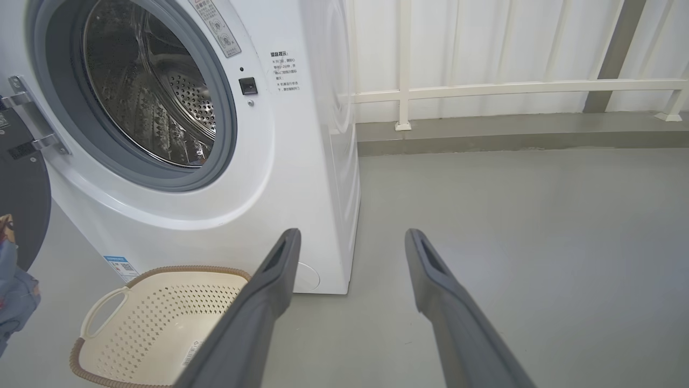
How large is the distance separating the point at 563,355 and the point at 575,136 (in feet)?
2.89

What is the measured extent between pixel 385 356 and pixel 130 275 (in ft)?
1.99

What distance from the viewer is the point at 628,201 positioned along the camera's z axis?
70.8cm

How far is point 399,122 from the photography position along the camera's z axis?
1.07 metres

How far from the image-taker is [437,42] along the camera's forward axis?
97.4cm

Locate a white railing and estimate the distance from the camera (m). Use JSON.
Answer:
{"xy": [511, 87], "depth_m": 0.987}

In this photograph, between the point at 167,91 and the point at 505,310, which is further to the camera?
the point at 167,91

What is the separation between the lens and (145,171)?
1.536 feet

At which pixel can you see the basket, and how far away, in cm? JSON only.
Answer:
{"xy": [162, 318], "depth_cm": 54.8}

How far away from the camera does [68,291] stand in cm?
67.9

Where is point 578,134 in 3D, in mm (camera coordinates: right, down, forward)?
(875, -210, 958)

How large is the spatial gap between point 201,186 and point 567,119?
53.09 inches

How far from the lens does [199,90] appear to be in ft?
2.11

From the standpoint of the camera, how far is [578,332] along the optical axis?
449 mm

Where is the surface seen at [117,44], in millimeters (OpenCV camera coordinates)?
(-464, -302, 526)

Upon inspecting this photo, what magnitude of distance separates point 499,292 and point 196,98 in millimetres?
820

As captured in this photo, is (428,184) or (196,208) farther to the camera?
(428,184)

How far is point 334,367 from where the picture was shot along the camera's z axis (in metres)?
0.46

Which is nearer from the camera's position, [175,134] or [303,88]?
[303,88]
